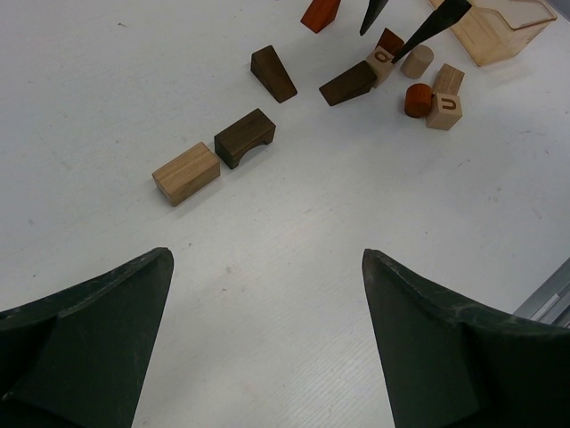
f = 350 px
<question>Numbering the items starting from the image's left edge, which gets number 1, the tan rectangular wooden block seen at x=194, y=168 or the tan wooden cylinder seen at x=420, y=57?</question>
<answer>the tan rectangular wooden block</answer>
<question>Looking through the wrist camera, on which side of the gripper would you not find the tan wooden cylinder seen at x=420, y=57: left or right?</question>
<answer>left</answer>
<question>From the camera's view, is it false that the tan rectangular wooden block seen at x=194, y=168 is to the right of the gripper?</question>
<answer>yes</answer>
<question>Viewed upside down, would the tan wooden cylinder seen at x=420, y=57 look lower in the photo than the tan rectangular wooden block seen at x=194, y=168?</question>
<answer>yes</answer>
